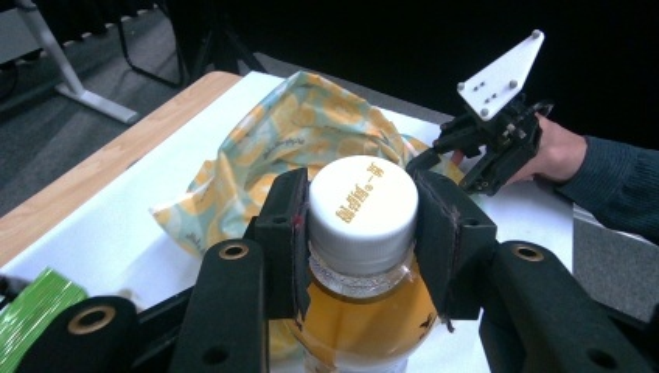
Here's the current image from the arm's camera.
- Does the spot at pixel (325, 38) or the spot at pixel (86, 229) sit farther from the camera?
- the spot at pixel (325, 38)
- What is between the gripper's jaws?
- A capped bottle of amber liquid
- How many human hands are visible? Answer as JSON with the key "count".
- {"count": 1}
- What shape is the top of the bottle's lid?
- The top of the lid is round.
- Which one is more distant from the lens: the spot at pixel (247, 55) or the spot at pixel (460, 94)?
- The spot at pixel (247, 55), I'd say.
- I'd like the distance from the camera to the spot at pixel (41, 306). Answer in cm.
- Roughly 17.3 centimetres from the viewpoint.
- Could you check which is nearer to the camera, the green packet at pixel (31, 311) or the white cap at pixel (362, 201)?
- That would be the white cap.
